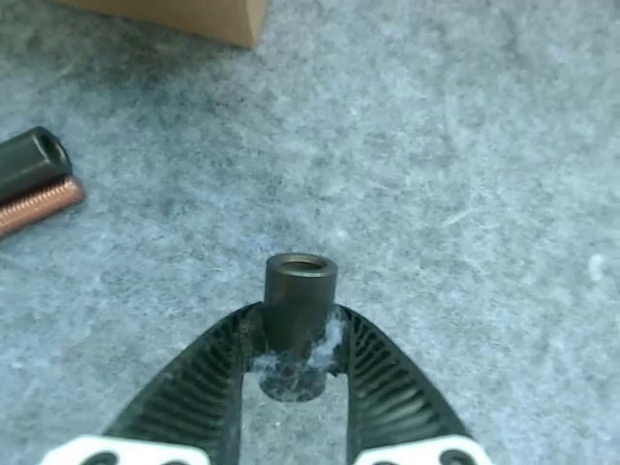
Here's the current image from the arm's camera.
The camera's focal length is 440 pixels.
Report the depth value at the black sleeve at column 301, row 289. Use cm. Estimated at 10.4 cm.
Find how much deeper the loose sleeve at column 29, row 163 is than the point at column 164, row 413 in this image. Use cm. The loose sleeve at column 29, row 163 is farther by 5.6 cm.
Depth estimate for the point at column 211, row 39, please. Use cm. 15.8 cm, roughly.
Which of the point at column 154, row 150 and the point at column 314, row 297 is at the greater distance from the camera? The point at column 154, row 150, by depth.
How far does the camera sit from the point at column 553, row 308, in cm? Somewhere near 15.4 cm.
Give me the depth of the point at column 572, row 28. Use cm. Depth: 16.1 cm.
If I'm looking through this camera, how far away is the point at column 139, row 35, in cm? Maybe 15.8 cm.
